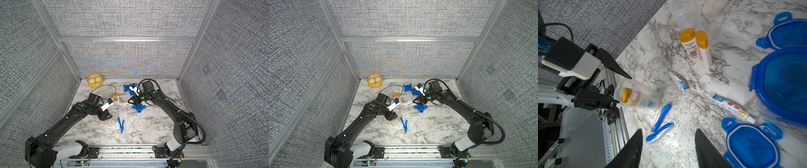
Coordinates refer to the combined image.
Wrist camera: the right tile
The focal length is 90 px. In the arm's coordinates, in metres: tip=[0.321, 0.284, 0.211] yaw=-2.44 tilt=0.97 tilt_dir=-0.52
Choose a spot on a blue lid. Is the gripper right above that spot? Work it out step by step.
Blue lid: at (751, 146)
Going straight down, the gripper lands at: (702, 130)
Error right in the picture ≈ 0.100 m
Error up in the picture ≈ -0.028 m
Picture right, in the arm's axes = (cos(yaw), sin(yaw)) = (cos(-2.44), sin(-2.44)) = (-0.764, -0.645)
Picture up, in the arm's axes = (-sin(yaw), cos(yaw)) = (0.645, -0.764)
Move = error right × picture right + error up × picture up = 0.100 × (-0.764, -0.645) + (-0.028) × (0.645, -0.764) = (-0.094, -0.043) m
Target = tip + move = (0.321, 0.284) + (-0.094, -0.043) = (0.227, 0.241) m
Distance to move = √((-0.094)² + (-0.043)²) = 0.103 m
Lined up (within 0.02 m)? 0.103 ≥ 0.02, so no
